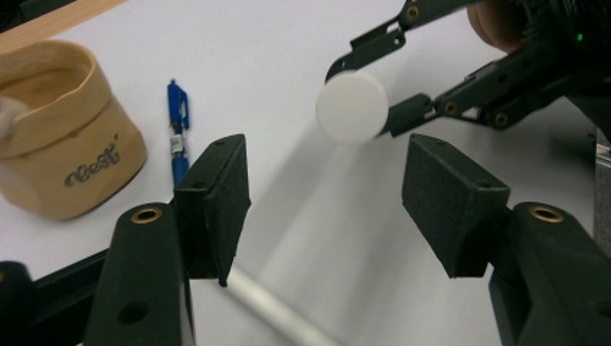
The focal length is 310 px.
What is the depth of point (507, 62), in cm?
13.2
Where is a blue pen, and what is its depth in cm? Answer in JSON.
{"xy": [176, 95], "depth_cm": 25.9}
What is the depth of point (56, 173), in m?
0.172
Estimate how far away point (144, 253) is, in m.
0.061
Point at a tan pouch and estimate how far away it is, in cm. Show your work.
Pixel: (72, 149)
Endpoints: (72, 43), (72, 216)
Size in pixels = 216 - 43 = 173 px
Actual size: about 10.4 cm
Distance from the camera = focal length * actual size / size in pixels = 310 * 10.4 / 173 = 18.6 cm
